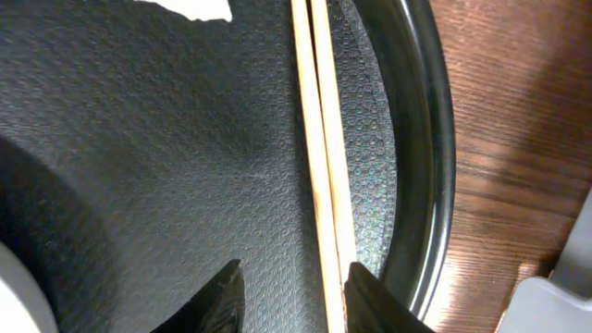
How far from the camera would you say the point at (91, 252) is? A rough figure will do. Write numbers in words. Thirteen centimetres.
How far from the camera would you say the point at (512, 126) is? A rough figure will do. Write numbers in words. Fourteen centimetres.
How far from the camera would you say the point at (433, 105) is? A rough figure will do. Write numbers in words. Eleven centimetres.
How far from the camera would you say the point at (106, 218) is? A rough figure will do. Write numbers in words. Twelve centimetres.
